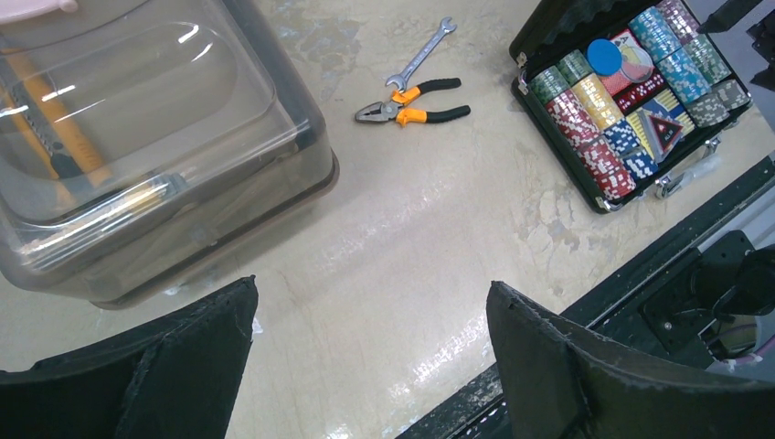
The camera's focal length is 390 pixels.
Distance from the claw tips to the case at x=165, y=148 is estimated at sixteen centimetres.
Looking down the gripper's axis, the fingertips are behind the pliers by thirty-three centimetres.
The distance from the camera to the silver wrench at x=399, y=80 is forty-eight centimetres.
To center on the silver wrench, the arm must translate right.
